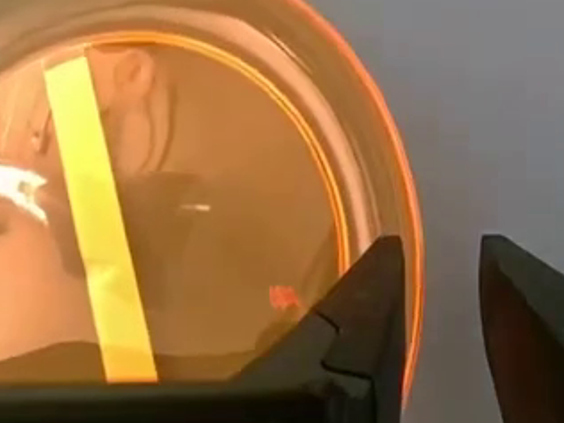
Can you see whether the spot at 523,377 or the spot at 536,252 is farther from the camera?
Answer:
The spot at 536,252.
Depth-wise, the spot at 518,227 or the spot at 522,373: which comes first?
Answer:
The spot at 522,373.
Report the depth value at the spot at 472,241.
Answer:
12.0 centimetres.
depth of the spot at 395,102
Answer:
12.9 centimetres.
depth of the spot at 545,141
Answer:
11.8 centimetres.
